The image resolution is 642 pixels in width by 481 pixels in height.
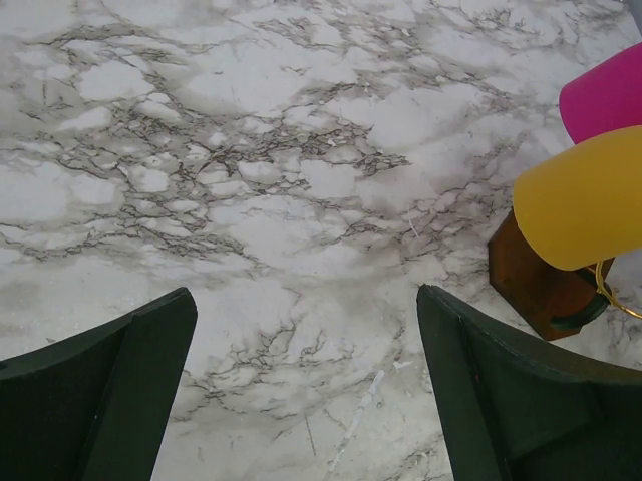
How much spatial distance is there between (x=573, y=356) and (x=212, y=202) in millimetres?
299

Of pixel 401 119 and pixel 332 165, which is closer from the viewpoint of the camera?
pixel 332 165

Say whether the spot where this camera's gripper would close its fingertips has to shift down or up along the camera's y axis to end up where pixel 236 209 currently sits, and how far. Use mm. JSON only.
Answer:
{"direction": "up", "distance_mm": 49}

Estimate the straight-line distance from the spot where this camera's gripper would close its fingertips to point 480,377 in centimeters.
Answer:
7.3

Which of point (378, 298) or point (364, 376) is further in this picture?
point (378, 298)

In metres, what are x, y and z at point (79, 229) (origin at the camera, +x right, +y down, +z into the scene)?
(-0.184, -0.012, 0.293)

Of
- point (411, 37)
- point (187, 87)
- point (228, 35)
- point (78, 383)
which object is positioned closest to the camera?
point (78, 383)

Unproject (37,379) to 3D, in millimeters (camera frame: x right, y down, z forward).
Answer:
(-50, 23, 68)

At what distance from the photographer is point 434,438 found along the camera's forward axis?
1.114 ft

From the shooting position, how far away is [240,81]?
37.9cm

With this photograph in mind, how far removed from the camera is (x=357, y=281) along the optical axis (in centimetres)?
35.9

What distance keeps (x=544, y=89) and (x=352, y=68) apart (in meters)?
0.297

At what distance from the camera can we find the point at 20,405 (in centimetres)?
6.3

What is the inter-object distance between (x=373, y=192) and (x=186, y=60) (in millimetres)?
218

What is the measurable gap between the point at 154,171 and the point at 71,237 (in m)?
0.081

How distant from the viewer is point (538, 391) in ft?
0.223

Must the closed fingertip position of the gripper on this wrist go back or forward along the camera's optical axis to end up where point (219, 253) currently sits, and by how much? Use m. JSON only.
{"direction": "forward", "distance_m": 0.174}

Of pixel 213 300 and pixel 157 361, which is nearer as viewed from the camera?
pixel 157 361

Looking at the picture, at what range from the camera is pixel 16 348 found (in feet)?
0.850

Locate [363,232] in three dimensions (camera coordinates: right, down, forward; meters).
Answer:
(0.037, -0.012, 0.376)

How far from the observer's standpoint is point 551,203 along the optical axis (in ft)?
0.859

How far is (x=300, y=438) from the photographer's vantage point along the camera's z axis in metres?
0.303

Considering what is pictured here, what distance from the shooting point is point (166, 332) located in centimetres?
12.0

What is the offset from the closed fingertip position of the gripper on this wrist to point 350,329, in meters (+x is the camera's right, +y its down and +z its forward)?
(0.030, 0.054, 0.194)

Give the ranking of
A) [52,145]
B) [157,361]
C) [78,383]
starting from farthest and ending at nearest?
[52,145] > [157,361] > [78,383]

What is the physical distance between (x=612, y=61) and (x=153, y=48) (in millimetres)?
399

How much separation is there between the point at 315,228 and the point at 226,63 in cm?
18.5
